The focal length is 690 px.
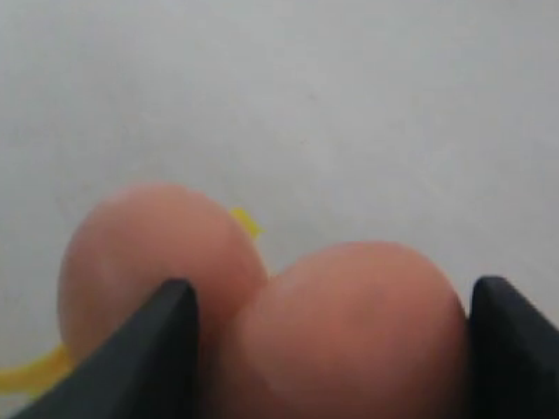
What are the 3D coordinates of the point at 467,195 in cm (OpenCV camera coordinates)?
(6.5, -0.5, 23.6)

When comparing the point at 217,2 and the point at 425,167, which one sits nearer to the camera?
the point at 425,167

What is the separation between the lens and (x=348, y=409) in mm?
93

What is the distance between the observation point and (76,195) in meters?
0.268

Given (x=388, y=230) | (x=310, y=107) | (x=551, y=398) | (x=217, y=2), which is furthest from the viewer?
(x=217, y=2)

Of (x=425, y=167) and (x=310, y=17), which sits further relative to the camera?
(x=310, y=17)

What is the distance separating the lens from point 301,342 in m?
0.098

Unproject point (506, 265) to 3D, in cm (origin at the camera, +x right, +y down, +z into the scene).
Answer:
(7.0, 1.7, 21.0)

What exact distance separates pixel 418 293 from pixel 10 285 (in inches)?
6.60

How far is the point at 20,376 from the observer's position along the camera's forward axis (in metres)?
0.204

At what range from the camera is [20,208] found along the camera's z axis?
26.7 centimetres

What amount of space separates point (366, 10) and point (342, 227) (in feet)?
0.575

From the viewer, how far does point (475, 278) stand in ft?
0.681

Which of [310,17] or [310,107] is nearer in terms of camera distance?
[310,107]

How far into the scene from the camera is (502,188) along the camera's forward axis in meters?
0.237

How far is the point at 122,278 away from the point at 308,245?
10.9 centimetres

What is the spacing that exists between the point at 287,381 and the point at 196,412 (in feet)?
0.069

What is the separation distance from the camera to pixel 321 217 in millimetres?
238

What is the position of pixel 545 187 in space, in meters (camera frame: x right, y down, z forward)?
(0.093, -0.008, 0.235)

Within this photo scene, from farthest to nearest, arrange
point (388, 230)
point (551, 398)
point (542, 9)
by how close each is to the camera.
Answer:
point (542, 9) > point (388, 230) > point (551, 398)

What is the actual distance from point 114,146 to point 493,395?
0.219 m

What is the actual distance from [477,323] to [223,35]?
0.281 meters

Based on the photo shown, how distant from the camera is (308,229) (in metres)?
0.234
